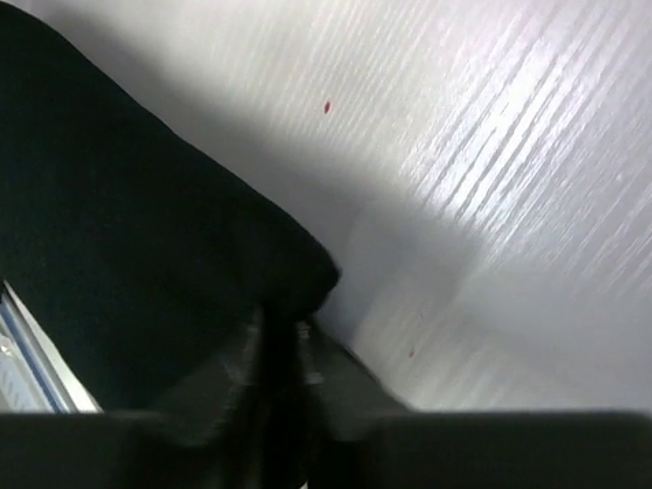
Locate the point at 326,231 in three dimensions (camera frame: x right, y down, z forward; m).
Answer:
(0.000, -0.004, 0.182)

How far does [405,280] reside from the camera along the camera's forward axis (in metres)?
0.166

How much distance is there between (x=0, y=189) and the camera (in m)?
0.212

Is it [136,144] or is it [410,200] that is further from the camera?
[136,144]

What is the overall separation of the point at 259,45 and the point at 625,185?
0.125 m

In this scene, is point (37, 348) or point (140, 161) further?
point (37, 348)

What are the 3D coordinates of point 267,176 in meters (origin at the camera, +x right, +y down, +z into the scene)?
(-0.022, -0.025, 0.195)

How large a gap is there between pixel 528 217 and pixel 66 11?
9.79 inches

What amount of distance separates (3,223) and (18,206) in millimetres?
13

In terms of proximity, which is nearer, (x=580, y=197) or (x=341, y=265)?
(x=580, y=197)

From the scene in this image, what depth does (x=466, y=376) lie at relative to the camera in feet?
0.519

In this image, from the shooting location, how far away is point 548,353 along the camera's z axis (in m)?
0.143

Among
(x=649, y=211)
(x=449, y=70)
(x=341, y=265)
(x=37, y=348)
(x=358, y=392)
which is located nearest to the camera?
(x=358, y=392)

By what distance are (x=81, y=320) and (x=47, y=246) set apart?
0.034 meters

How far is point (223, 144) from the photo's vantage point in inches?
8.15

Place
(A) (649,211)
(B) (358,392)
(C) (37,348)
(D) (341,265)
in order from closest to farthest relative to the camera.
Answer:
(B) (358,392)
(A) (649,211)
(D) (341,265)
(C) (37,348)

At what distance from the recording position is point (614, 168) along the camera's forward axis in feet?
0.420

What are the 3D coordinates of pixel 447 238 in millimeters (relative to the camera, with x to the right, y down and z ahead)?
(35, -2, 156)

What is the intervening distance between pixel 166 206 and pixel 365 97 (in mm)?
73

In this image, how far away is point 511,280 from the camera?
146mm

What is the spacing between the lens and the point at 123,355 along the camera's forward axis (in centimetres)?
17.4

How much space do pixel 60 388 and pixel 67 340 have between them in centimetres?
16.9

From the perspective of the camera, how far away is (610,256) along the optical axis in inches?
5.16
